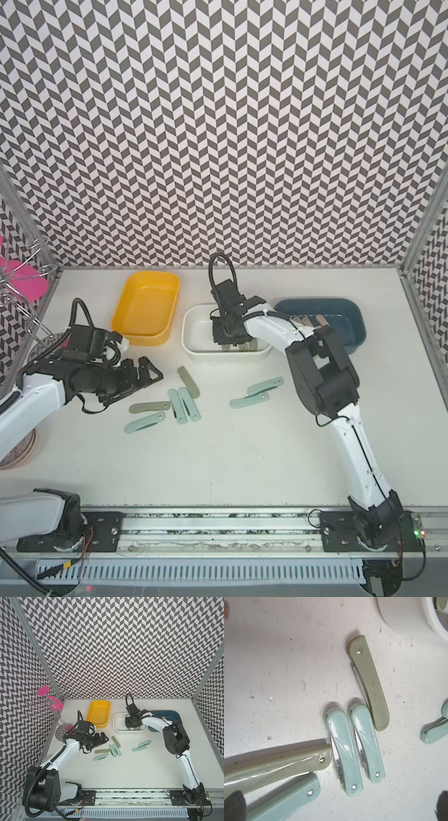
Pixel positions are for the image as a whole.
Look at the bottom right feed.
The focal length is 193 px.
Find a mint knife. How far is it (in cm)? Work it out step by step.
Location: (279, 804)
Endpoints: (270, 799), (284, 820)
Apparent size = √((284 - 270)² + (820 - 799)²) = 25 px
Real size ≈ 2.4 cm
Depth = focal length · real size / apparent size = 193 · 2.4 / 25 = 18.5 cm
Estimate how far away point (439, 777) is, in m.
0.328
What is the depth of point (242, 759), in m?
0.156
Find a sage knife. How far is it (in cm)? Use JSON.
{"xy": [267, 771], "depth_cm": 15.6}
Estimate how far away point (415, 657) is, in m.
0.249
